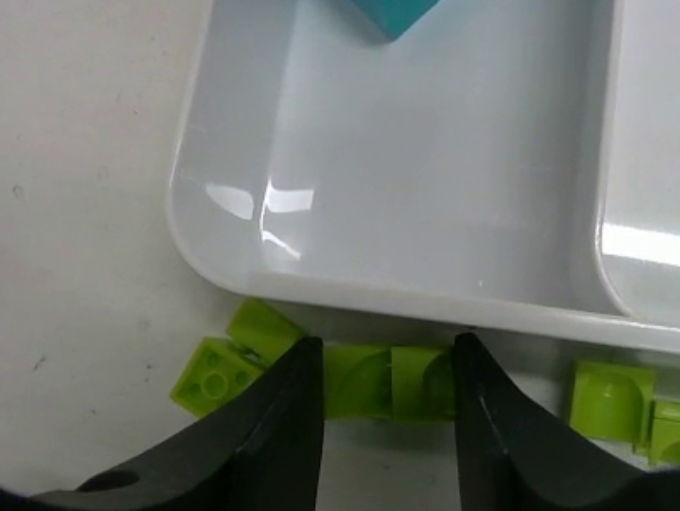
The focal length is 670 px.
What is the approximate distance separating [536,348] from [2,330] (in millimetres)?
134

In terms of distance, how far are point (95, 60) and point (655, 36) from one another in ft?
0.464

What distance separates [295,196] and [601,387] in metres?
0.082

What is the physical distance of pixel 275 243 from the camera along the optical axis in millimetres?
163

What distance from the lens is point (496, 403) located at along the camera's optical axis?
99mm

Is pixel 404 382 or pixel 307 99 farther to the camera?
pixel 307 99

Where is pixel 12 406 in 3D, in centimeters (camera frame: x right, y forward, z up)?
(-8.2, 17.7, -3.8)

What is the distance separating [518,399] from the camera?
0.100 meters

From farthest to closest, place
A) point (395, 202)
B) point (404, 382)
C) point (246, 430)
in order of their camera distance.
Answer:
1. point (395, 202)
2. point (404, 382)
3. point (246, 430)

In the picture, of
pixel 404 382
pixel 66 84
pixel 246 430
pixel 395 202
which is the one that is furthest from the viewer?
pixel 66 84

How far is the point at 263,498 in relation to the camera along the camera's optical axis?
0.080m

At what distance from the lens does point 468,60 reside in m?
0.158

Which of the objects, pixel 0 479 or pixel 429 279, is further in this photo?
pixel 0 479

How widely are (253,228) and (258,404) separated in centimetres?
6.5

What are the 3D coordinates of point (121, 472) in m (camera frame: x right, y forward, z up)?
(-0.025, 0.080, -0.025)

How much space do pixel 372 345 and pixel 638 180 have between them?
0.232ft

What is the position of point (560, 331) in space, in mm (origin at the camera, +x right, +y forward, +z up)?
(36, 107, -13)

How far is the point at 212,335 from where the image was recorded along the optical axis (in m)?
0.166

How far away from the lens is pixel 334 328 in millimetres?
157

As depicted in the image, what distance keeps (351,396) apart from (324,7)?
0.095 metres

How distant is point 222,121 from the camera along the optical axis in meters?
0.140

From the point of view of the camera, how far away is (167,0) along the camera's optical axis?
18.2cm
